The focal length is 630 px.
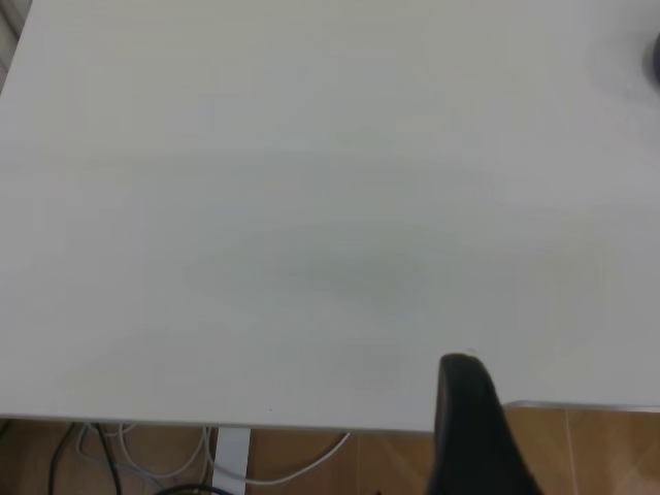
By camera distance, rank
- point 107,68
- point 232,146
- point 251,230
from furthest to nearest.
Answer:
point 107,68
point 232,146
point 251,230

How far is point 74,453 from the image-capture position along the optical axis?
119.1 cm

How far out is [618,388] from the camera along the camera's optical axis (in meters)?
0.467

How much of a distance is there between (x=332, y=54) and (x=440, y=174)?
16.5 centimetres

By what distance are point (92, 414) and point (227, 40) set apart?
0.364m

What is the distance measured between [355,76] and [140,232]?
0.798 ft

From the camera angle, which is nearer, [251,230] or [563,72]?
[251,230]

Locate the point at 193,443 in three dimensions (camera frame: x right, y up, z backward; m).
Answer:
(-0.268, -0.353, -1.187)

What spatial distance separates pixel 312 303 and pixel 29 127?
307 millimetres

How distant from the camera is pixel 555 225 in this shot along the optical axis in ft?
1.723

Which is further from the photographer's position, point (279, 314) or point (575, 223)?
point (575, 223)

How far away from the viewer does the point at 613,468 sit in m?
1.154

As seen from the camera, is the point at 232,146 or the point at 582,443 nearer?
the point at 232,146

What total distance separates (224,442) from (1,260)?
748 mm

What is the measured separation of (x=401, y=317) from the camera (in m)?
0.491

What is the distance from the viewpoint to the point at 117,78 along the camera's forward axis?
0.594 m

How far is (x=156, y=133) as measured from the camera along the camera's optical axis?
56.7cm

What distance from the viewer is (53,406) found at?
0.464 m

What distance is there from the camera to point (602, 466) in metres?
1.156

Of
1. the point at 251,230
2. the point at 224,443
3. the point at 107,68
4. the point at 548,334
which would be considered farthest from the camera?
the point at 224,443

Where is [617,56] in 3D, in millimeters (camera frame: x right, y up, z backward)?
(265, 188, -603)

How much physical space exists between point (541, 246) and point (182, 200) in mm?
302

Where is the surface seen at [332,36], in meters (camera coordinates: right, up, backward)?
(-0.004, 0.212, -0.616)
